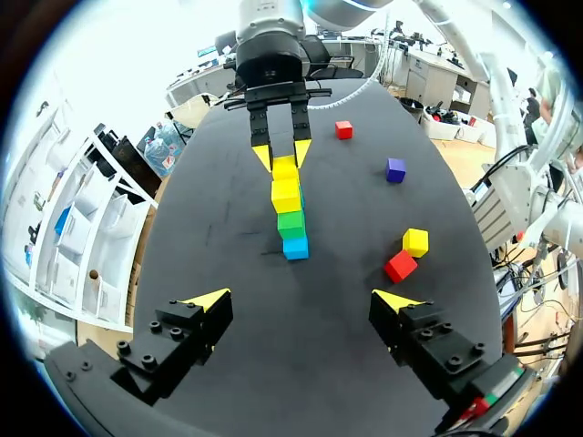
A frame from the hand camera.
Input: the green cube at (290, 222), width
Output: ~0.033m
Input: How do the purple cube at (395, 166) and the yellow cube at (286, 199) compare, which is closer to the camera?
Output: The yellow cube
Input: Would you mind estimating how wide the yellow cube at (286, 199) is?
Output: ~0.033m
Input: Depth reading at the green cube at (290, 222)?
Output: ~0.231m
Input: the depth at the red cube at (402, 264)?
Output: ~0.214m
